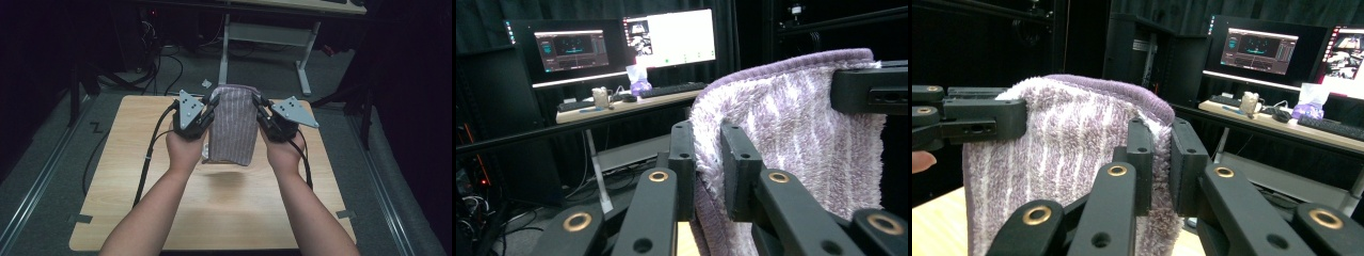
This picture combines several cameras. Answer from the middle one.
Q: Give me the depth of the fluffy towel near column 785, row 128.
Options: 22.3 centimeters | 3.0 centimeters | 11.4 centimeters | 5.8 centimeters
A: 11.4 centimeters
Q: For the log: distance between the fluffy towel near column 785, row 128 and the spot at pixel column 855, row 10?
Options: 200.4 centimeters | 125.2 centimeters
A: 125.2 centimeters
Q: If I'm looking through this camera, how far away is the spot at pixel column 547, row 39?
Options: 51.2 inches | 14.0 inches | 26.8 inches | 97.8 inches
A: 51.2 inches
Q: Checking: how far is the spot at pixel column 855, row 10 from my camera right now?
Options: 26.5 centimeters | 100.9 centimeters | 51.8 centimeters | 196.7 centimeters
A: 100.9 centimeters
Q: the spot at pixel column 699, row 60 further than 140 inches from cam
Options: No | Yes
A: No
